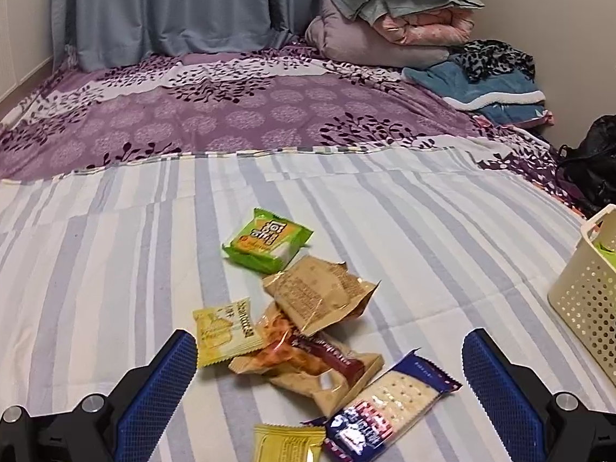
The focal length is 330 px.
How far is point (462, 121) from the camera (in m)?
0.974
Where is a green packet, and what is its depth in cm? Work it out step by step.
Location: (266, 236)
Edge pixels: (245, 268), (285, 218)
Size in pixels = sqrt((285 - 245)^2 + (268 - 218)^2) = 64 px
Physical size: about 7.0 cm
Depth = focal length * physical size / size in pixels = 330 * 7.0 / 64 = 36.1 cm
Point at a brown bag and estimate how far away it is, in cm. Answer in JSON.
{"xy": [319, 293], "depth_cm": 25.2}
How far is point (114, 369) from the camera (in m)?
0.228
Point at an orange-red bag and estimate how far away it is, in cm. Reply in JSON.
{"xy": [309, 362], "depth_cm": 24.0}
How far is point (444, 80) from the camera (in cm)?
118.6
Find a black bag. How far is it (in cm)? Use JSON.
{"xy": [600, 157], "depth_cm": 72.9}
